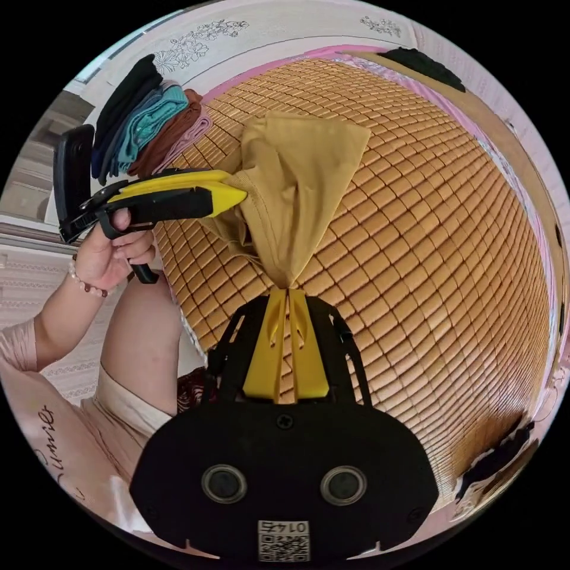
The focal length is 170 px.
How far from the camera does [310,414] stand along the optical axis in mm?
45

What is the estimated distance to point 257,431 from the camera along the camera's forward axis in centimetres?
4.1

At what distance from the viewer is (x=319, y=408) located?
1.85 inches

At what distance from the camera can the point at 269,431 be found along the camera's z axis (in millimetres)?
41

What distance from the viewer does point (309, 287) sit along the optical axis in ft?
0.719

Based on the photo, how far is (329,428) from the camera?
0.134 feet

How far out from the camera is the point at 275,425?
0.139 feet
